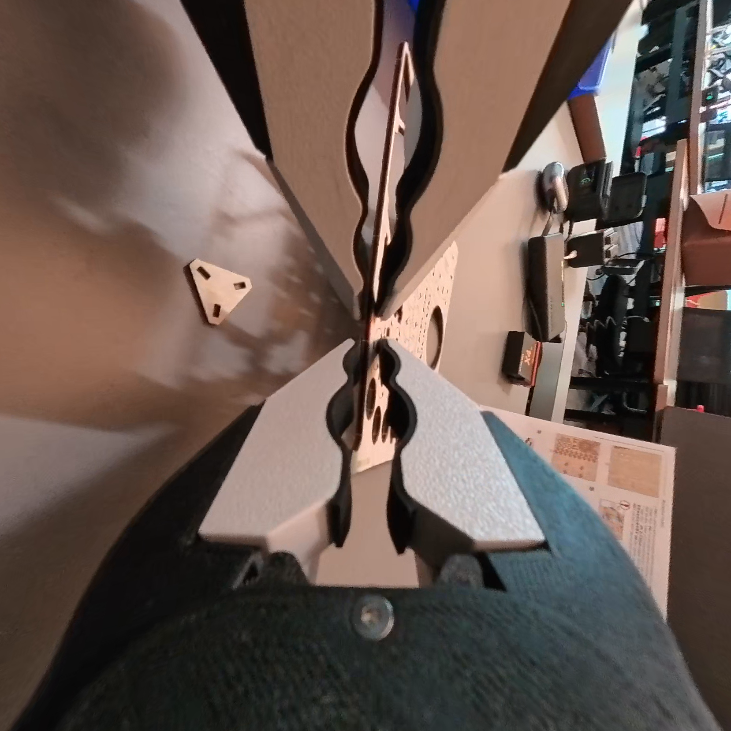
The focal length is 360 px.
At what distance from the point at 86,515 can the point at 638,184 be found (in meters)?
0.714

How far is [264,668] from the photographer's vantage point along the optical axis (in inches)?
1.76

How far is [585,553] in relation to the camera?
0.060 metres

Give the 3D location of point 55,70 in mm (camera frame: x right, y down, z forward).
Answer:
(-108, -103, 128)

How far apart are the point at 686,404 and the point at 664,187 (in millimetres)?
1213

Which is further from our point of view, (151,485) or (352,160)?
(151,485)

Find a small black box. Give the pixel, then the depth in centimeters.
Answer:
(523, 360), 39.7 centimeters

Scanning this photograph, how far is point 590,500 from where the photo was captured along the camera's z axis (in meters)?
0.313

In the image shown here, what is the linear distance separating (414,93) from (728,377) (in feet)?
8.764

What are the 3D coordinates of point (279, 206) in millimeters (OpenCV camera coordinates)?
(-46, -85, 192)

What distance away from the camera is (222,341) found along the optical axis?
174 mm

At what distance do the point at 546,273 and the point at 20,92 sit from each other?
44.7cm

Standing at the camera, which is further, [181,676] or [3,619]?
[3,619]

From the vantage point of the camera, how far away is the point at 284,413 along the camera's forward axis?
93mm

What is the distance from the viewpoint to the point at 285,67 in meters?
0.074

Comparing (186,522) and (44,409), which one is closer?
(186,522)

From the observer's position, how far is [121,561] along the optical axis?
2.38 inches

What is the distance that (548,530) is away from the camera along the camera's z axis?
64 millimetres

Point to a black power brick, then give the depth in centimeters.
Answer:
(546, 287), 42.7 centimeters
